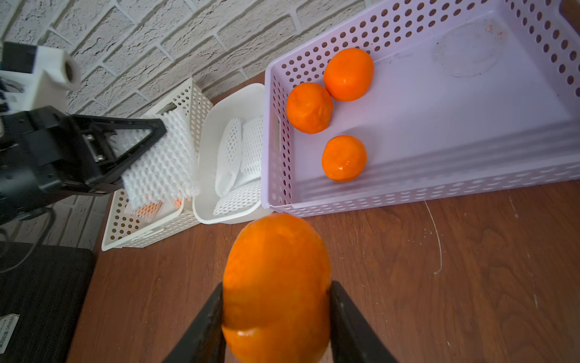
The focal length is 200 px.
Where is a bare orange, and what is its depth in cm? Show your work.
Location: (309, 107)
Edge pixels: (287, 102), (331, 113)
Span in the image = √((331 - 287)² + (113 - 102)²) = 45 px
Real span ≈ 7.1 cm
Depth = focal length × real span / span in the image = 200 × 7.1 / 45 = 31.6 cm
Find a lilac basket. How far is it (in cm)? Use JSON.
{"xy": [466, 115], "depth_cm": 25.4}
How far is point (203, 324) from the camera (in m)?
0.066
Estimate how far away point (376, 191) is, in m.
0.201
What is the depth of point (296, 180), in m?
0.342
